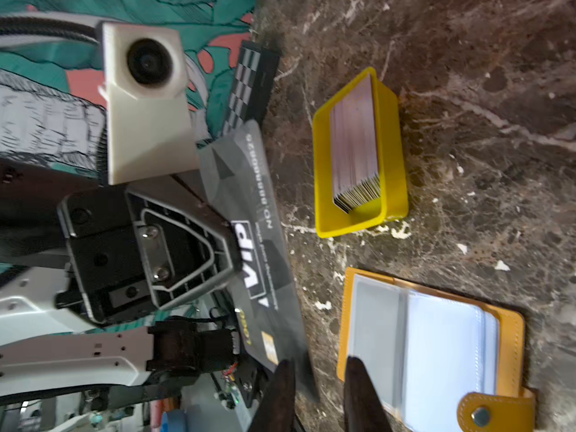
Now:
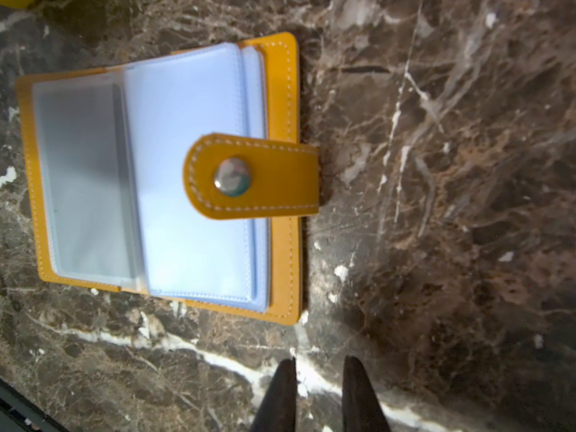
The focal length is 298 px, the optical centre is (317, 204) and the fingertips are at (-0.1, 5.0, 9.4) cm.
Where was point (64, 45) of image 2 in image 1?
[371, 254]
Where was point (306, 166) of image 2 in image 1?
[526, 413]
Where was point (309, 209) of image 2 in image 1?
out of view
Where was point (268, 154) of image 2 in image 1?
[501, 405]
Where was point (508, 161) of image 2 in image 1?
out of view
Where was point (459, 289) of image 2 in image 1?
out of view
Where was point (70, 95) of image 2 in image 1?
[373, 289]
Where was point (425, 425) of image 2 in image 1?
out of view
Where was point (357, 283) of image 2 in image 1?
out of view
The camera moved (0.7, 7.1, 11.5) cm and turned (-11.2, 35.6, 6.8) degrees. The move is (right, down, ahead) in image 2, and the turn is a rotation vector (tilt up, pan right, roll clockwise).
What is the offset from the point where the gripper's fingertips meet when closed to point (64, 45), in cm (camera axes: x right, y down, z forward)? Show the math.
In image 1: (371, 254)
Lens distortion: small, but non-square pixels can throw off triangulation
Depth ~ 15.5 cm
Right of the camera ~ -13.2 cm
Down from the camera ~ -7.8 cm
Offset = (right, down, depth) - fingertips = (-13.2, -7.8, 15.5) - (-0.1, 5.0, 9.4) = (-13.1, -12.8, 6.1) cm
Would the fingertips close on that exact spot? no
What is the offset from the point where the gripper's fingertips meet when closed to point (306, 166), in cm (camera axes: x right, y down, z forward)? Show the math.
In image 1: (526, 413)
Lens distortion: small, but non-square pixels can throw off triangulation
Depth ~ 9.9 cm
Right of the camera = (x - centre x) * depth / focal length = (306 - 317) * 9.9 / 298 = -0.4 cm
Down from the camera = (y - centre y) * depth / focal length = (166 - 204) * 9.9 / 298 = -1.3 cm
Offset = (right, down, depth) - fingertips = (-0.4, -1.3, 9.9) - (-0.1, 5.0, 9.4) = (-0.3, -6.3, 0.5) cm
Would the fingertips close on that exact spot? no
